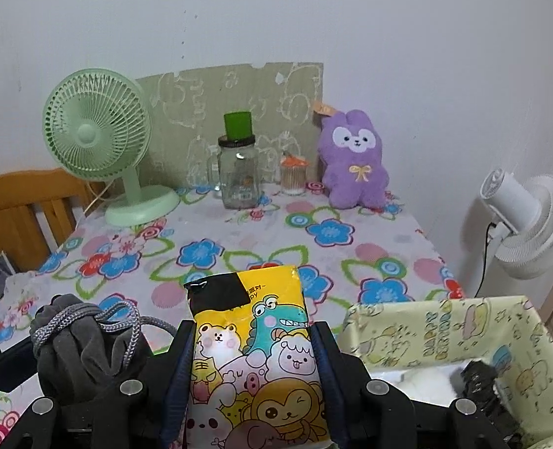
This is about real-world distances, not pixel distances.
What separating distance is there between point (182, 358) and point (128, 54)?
72.3cm

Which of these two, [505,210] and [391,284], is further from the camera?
[505,210]

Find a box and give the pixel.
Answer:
(543, 359)

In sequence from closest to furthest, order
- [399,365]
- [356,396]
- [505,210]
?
[356,396], [399,365], [505,210]

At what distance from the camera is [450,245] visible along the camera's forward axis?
0.83 meters

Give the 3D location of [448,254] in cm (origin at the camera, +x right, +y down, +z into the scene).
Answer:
(54.0, 8.1, 84.1)

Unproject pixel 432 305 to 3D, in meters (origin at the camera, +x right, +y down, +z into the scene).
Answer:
(0.132, 0.064, 0.225)

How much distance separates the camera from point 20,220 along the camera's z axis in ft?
2.36

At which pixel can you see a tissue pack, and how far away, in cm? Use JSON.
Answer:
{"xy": [256, 359], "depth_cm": 9.5}

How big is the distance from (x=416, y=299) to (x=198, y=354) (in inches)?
13.70

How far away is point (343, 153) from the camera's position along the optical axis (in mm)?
587

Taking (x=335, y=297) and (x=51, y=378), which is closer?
(x=51, y=378)

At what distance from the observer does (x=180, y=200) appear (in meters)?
0.66

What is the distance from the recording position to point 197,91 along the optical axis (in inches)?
24.67

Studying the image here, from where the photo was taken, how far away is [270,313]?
0.11 meters

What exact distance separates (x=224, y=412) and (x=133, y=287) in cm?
37.6

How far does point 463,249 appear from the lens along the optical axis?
834mm

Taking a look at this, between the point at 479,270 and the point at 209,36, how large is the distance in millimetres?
1065

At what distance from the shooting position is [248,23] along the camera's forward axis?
55.5 centimetres
